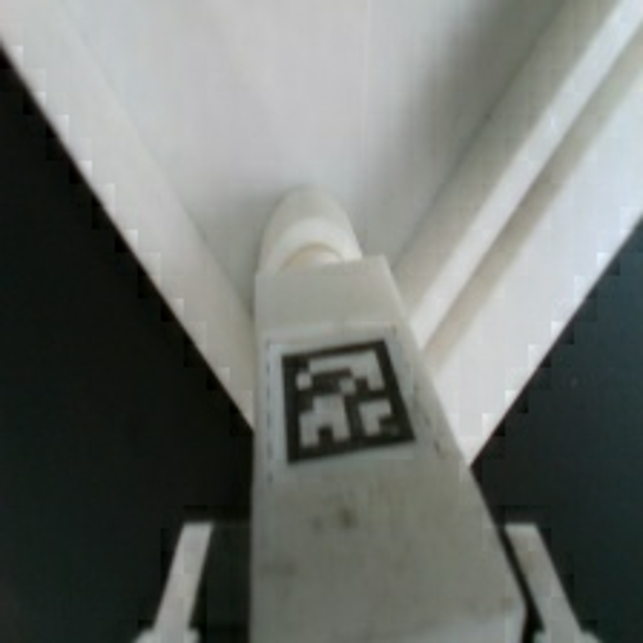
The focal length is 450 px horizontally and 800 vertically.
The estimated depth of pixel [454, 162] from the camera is 15.0 centimetres.
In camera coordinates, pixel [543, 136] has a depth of 12.4 centimetres.
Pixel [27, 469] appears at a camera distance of 15.7 centimetres.
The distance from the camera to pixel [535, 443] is 17.4 centimetres.
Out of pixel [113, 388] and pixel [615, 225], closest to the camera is pixel [615, 225].
